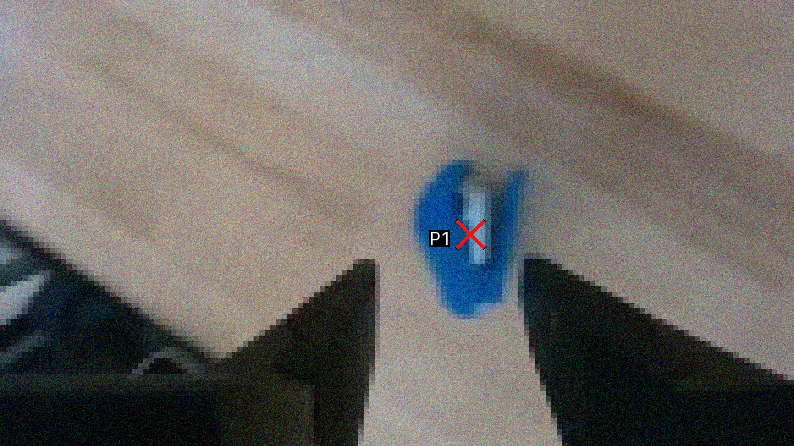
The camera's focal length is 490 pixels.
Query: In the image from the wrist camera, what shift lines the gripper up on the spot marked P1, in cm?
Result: right by 0.7, then up by 0.3
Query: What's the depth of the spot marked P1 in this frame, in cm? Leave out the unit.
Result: 12.3
